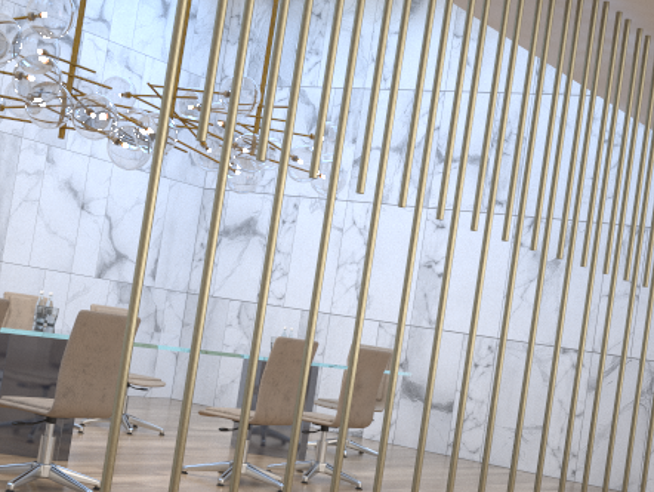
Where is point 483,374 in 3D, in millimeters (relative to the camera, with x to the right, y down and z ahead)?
(1569, 1291, 13275)

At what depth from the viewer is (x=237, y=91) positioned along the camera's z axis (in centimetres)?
307

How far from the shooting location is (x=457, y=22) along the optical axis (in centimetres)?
1396

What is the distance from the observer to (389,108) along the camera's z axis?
3685mm

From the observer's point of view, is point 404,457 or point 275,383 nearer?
point 275,383

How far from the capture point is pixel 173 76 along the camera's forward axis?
287cm

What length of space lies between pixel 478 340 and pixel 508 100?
9207mm

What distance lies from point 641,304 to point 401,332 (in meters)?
9.10

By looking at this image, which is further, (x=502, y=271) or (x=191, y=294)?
(x=191, y=294)

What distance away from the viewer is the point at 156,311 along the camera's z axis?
14940 millimetres

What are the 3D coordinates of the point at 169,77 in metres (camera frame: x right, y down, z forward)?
(-0.35, -0.37, 2.87)

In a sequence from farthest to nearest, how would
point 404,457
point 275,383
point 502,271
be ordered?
1. point 502,271
2. point 404,457
3. point 275,383

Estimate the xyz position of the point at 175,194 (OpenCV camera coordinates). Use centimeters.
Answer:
(-175, -59, 1504)

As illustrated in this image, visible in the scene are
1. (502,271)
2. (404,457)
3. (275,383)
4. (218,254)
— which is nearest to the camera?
(275,383)

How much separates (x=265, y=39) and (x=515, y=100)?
332 cm

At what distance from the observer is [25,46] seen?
7.77 meters

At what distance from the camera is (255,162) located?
9.31 metres

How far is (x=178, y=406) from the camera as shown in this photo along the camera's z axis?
561 inches

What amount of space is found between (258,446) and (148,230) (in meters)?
7.89

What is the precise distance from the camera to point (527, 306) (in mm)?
13118

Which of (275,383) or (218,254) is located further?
(218,254)

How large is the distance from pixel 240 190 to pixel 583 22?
450 centimetres

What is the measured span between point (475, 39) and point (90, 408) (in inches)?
314
